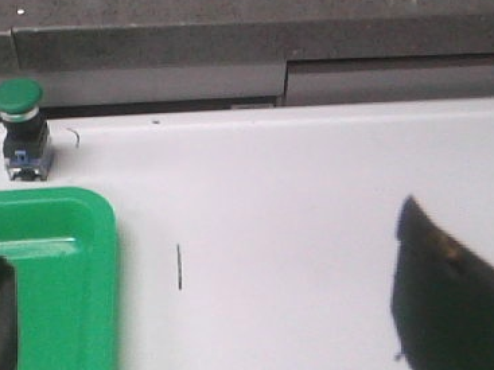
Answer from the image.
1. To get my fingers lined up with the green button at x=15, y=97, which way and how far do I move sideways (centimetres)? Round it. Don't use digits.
left by thirteen centimetres
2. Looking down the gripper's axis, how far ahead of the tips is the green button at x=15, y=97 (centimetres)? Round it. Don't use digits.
thirty-six centimetres
